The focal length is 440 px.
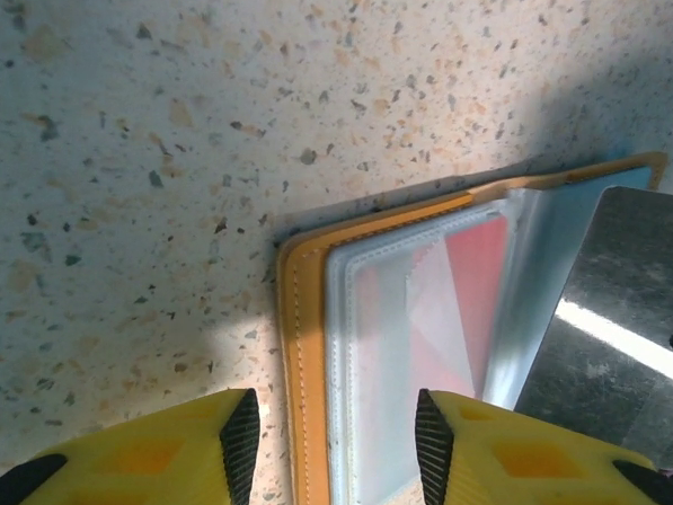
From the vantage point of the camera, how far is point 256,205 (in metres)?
0.09

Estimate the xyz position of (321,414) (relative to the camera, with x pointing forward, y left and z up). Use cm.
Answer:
(11.3, 0.4, -4.2)

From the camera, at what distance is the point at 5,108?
0.06 metres

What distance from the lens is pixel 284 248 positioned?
94 mm

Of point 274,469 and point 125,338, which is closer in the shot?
point 125,338

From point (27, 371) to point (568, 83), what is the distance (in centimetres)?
15.6

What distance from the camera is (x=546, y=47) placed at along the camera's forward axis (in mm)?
121

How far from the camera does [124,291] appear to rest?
0.08m

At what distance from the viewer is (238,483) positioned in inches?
3.10

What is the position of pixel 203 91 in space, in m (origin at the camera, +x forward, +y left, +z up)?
(0.074, 0.023, 0.027)

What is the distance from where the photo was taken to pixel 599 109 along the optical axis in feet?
0.49

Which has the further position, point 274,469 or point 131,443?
point 274,469

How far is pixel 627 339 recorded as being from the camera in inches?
4.81

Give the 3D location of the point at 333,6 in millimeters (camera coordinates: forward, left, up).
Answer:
(82, 1, 46)

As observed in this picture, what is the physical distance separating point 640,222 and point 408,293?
0.07 metres

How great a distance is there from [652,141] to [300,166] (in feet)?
0.56

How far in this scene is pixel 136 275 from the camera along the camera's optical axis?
80mm

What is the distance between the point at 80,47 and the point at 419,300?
9.0cm

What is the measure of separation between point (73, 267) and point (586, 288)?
0.419 ft

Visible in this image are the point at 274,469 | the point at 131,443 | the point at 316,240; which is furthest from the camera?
the point at 274,469

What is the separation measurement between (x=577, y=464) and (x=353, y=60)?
0.262 feet

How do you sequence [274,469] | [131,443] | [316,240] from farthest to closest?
1. [274,469]
2. [316,240]
3. [131,443]

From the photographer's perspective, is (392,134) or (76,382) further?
(392,134)
